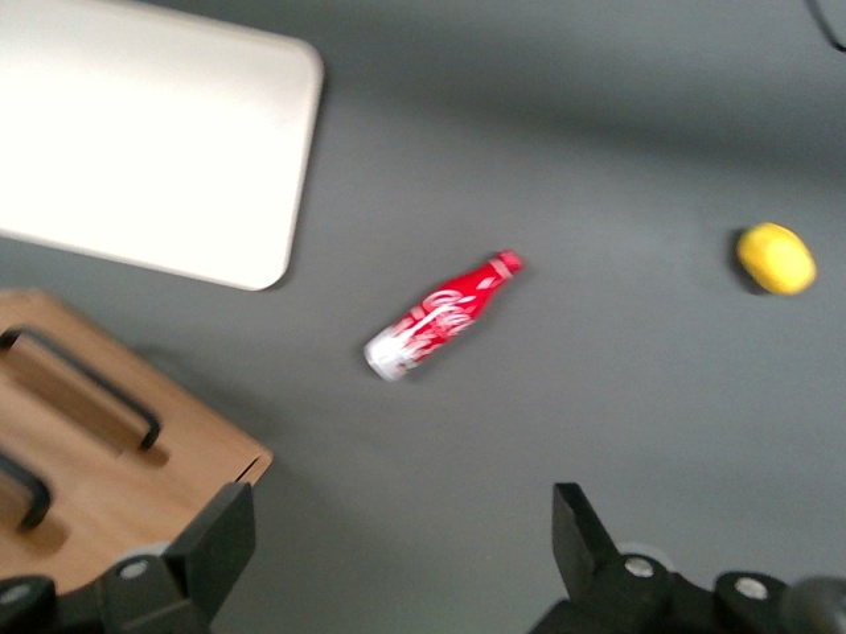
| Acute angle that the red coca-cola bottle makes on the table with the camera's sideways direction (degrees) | 38 |
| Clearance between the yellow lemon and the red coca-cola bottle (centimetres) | 22.0 |
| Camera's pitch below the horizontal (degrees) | 80 |
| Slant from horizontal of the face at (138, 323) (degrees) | 0 |
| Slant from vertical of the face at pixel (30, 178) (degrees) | 90 |
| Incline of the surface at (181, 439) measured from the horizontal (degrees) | 87 |
